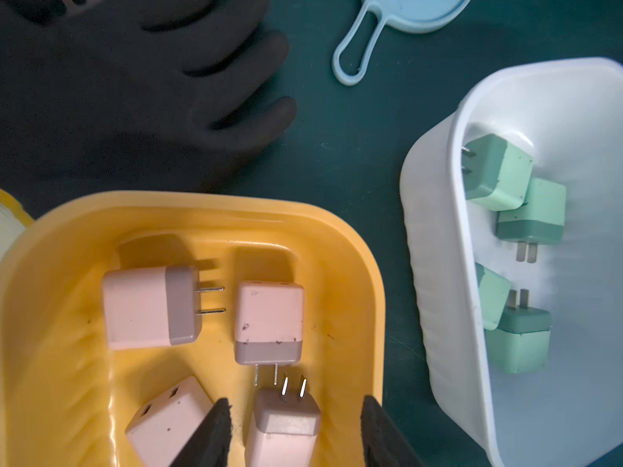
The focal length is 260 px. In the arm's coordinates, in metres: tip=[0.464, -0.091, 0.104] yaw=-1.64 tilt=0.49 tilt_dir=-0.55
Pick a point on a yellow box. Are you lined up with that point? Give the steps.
Yellow box: pixel (168, 205)
Going straight down, the gripper lands at: (270, 333)
Error right in the picture ≈ -0.048 m
Error up in the picture ≈ 0.067 m
Picture right, in the arm's axes = (cos(yaw), sin(yaw)) = (cos(-1.64), sin(-1.64)) = (-0.069, -0.998)
Picture up, in the arm's axes = (-sin(yaw), cos(yaw)) = (0.998, -0.069)
Move = error right × picture right + error up × picture up = -0.048 × (-0.069, -0.998) + 0.067 × (0.998, -0.069) = (0.070, 0.043) m
Goal = tip + move = (0.464, -0.091) + (0.070, 0.043) = (0.534, -0.048) m
Length of the move = √(0.070² + 0.043²) = 0.082 m
Lined up (within 0.02 m)? 0.082 ≥ 0.02, so no
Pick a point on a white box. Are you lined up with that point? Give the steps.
White box: pixel (433, 240)
Going straight down, the gripper lands at: (270, 333)
Error right in the picture ≈ 0.100 m
Error up in the picture ≈ 0.052 m
Picture right, in the arm's axes = (cos(yaw), sin(yaw)) = (cos(-1.64), sin(-1.64)) = (-0.069, -0.998)
Picture up, in the arm's axes = (-sin(yaw), cos(yaw)) = (0.998, -0.069)
Move = error right × picture right + error up × picture up = 0.100 × (-0.069, -0.998) + 0.052 × (0.998, -0.069) = (0.045, -0.103) m
Goal = tip + move = (0.464, -0.091) + (0.045, -0.103) = (0.509, -0.194) m
Length of the move = √(0.045² + (-0.103)²) = 0.112 m
Lined up (within 0.02 m)? 0.112 ≥ 0.02, so no
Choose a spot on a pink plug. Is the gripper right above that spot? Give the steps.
Pink plug: pixel (282, 432)
Going straight down, the gripper lands at: (270, 333)
Error right in the picture ≈ 0.007 m
Error up in the picture ≈ -0.059 m
Picture right, in the arm's axes = (cos(yaw), sin(yaw)) = (cos(-1.64), sin(-1.64)) = (-0.069, -0.998)
Picture up, in the arm's axes = (-sin(yaw), cos(yaw)) = (0.998, -0.069)
Move = error right × picture right + error up × picture up = 0.007 × (-0.069, -0.998) + (-0.059) × (0.998, -0.069) = (-0.059, -0.003) m
Goal = tip + move = (0.464, -0.091) + (-0.059, -0.003) = (0.405, -0.094) m
Length of the move = √((-0.059)² + (-0.003)²) = 0.059 m
Lined up (within 0.02 m)? 0.059 ≥ 0.02, so no
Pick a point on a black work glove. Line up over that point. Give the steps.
Black work glove: pixel (107, 99)
Going straight down, the gripper lands at: (270, 333)
Error right in the picture ≈ -0.080 m
Error up in the picture ≈ 0.117 m
Picture right, in the arm's axes = (cos(yaw), sin(yaw)) = (cos(-1.64), sin(-1.64)) = (-0.069, -0.998)
Picture up, in the arm's axes = (-sin(yaw), cos(yaw)) = (0.998, -0.069)
Move = error right × picture right + error up × picture up = -0.080 × (-0.069, -0.998) + 0.117 × (0.998, -0.069) = (0.122, 0.072) m
Goal = tip + move = (0.464, -0.091) + (0.122, 0.072) = (0.586, -0.019) m
Length of the move = √(0.122² + 0.072²) = 0.142 m
Lined up before the move (within 0.02 m)? 0.142 ≥ 0.02, so no
